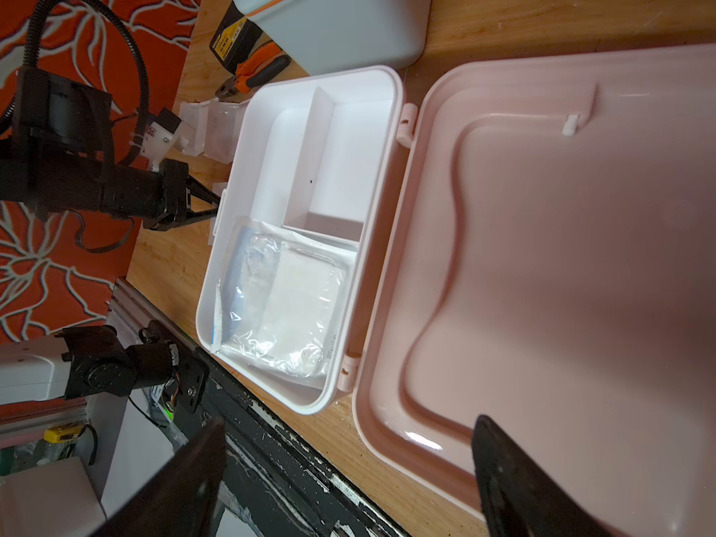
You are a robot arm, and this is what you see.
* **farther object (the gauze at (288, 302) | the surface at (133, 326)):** the surface at (133, 326)
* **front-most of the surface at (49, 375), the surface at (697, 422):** the surface at (697, 422)
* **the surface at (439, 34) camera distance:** 32.3 centimeters
